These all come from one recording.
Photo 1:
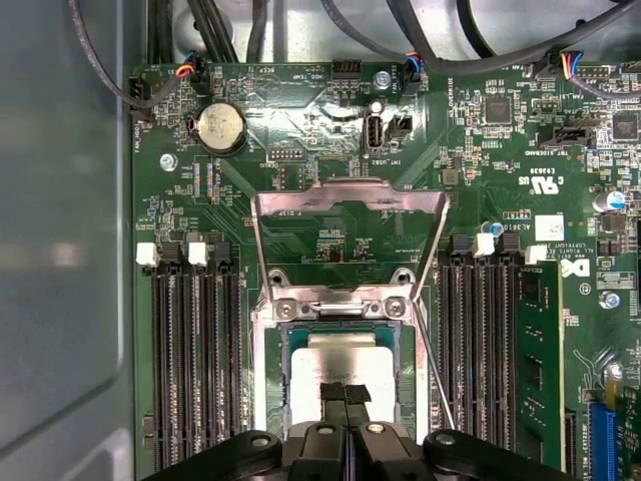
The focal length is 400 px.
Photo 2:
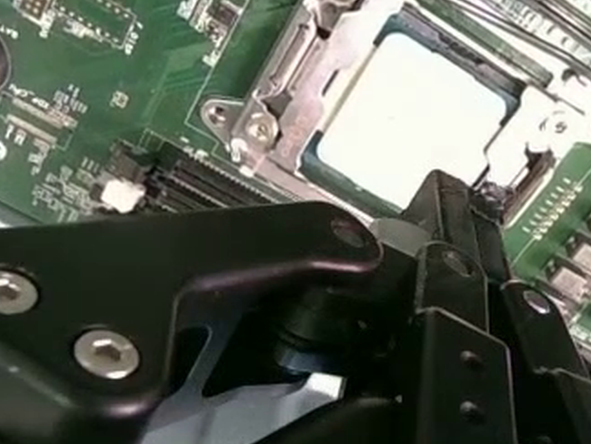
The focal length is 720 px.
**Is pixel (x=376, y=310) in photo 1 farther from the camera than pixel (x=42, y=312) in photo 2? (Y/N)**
Y

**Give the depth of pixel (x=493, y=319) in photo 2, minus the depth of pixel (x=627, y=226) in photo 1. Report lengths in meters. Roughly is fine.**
-0.06

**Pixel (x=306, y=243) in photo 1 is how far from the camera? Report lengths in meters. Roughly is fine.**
0.17

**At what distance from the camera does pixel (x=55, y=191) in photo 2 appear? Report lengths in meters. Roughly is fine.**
0.23

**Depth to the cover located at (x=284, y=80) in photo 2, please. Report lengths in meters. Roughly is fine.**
0.20

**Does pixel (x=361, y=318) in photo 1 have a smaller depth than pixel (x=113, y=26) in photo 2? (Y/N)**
Y

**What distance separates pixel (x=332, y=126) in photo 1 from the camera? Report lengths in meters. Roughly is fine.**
0.17

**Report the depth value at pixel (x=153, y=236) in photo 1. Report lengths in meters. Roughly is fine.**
0.17

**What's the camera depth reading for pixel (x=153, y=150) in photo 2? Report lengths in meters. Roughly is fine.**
0.22

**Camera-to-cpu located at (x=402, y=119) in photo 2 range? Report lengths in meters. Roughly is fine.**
0.20

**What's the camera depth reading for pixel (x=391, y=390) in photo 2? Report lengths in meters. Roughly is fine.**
0.09

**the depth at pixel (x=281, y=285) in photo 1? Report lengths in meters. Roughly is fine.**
0.17

